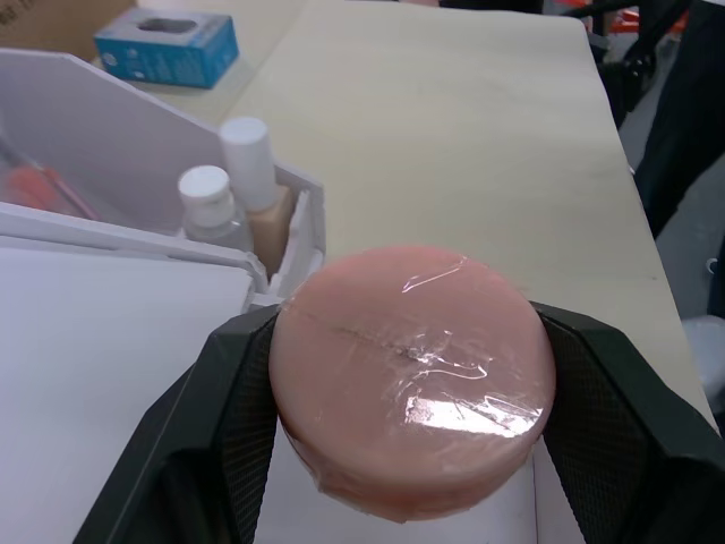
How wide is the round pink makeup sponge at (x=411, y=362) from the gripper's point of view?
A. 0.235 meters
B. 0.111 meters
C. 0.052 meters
C. 0.052 meters
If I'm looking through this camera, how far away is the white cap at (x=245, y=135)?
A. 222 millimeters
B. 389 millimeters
A. 222 millimeters
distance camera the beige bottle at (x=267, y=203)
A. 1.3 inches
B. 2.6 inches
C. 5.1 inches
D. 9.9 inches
D. 9.9 inches
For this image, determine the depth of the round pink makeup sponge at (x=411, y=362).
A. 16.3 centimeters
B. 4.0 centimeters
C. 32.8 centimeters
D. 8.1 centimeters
D. 8.1 centimeters
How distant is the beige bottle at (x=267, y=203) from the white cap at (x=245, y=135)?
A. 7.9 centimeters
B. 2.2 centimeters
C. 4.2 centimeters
C. 4.2 centimeters
